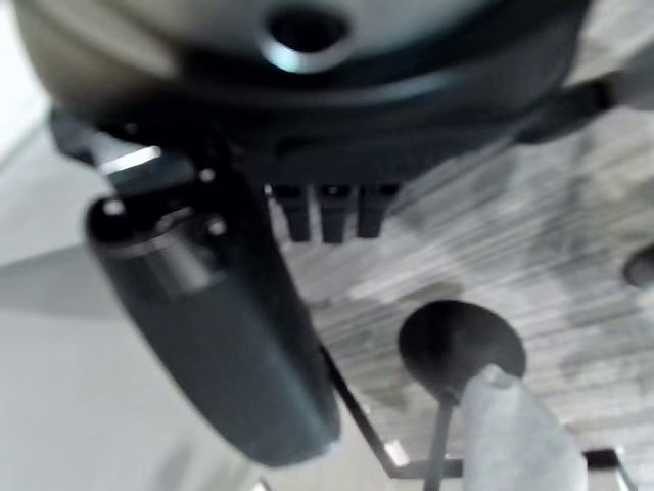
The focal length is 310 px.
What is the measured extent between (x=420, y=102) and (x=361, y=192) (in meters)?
0.07

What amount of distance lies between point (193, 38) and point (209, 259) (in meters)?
0.04

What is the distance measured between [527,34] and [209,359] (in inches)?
3.59

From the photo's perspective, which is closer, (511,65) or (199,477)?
(511,65)

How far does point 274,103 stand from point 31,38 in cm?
3.3

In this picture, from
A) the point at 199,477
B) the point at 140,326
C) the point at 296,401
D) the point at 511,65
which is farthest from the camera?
the point at 199,477

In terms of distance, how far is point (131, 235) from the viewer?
65 millimetres

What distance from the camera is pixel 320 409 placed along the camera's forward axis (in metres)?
0.12

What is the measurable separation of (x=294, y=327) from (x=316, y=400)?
0.03m

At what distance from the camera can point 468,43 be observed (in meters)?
0.04

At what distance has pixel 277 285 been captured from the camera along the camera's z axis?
0.297ft

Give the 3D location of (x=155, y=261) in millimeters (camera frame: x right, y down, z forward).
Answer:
(-35, 1, 64)

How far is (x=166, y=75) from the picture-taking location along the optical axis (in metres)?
0.04

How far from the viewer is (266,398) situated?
9.9 centimetres

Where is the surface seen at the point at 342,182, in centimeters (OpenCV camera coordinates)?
(0.4, -1.8, 7.4)

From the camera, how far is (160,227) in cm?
6.4

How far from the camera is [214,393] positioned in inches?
3.58

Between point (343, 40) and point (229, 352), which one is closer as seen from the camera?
point (343, 40)

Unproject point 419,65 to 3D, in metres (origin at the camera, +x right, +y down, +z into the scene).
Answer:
(0.013, -0.027, 0.043)

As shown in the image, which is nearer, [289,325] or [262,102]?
[262,102]

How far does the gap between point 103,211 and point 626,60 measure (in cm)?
33.7

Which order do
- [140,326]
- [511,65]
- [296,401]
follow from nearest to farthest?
1. [511,65]
2. [140,326]
3. [296,401]

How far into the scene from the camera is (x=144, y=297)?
6.8 centimetres
